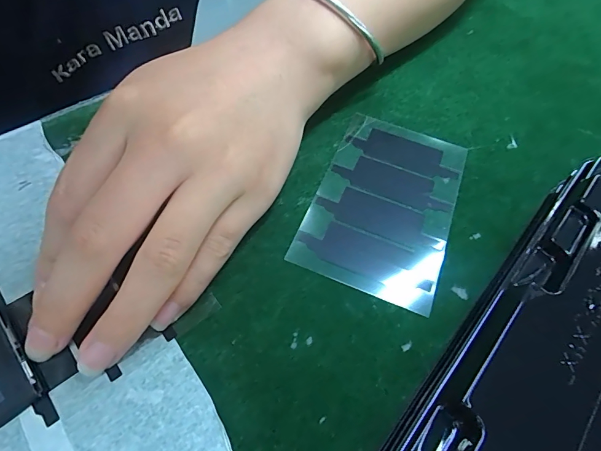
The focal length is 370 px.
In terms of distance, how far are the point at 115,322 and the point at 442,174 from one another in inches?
6.02

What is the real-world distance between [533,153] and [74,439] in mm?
229

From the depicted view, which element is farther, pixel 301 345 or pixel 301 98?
pixel 301 98

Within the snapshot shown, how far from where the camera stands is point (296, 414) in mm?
124

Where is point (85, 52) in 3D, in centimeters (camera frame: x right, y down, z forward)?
(-11.2, -9.0, 19.5)

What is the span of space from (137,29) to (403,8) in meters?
0.147

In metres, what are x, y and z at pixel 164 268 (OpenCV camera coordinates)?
(-0.044, 0.014, 0.120)

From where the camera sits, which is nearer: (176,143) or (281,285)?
(176,143)

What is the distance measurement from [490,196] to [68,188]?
17.5 centimetres

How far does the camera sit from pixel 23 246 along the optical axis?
5.88 inches

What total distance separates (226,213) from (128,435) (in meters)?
0.078

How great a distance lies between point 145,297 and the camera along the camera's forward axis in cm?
12.0

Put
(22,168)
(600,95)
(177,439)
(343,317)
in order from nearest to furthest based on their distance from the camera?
(177,439)
(343,317)
(22,168)
(600,95)

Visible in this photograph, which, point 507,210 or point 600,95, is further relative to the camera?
point 600,95

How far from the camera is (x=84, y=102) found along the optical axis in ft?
0.626

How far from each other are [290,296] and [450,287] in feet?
0.214

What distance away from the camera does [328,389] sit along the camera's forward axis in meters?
0.129

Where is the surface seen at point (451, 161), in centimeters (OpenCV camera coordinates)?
(7.5, -3.1, 18.5)

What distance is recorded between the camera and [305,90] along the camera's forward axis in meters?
0.162

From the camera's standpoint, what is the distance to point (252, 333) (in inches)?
5.38

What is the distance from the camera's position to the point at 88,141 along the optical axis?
12.8 cm

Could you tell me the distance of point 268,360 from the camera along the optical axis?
0.436 ft

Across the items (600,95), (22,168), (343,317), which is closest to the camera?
(343,317)
